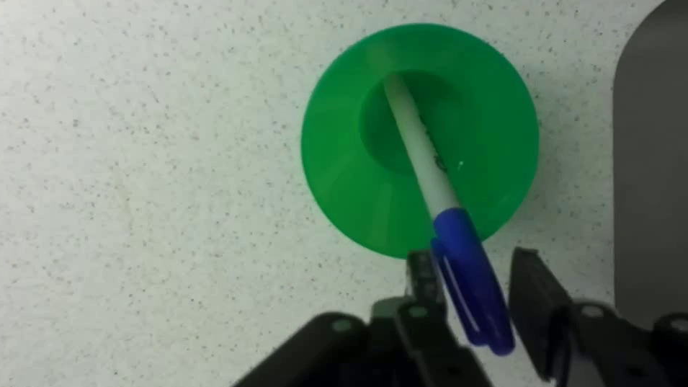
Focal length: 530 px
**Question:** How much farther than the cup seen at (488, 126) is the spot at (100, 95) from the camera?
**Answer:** approx. 5.7 centimeters

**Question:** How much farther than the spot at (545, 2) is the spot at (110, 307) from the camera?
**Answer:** approx. 5.6 centimeters

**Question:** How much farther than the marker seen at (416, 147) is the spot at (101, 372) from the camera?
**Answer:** approx. 9.6 centimeters

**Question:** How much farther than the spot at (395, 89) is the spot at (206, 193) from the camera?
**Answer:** approx. 4.1 centimeters

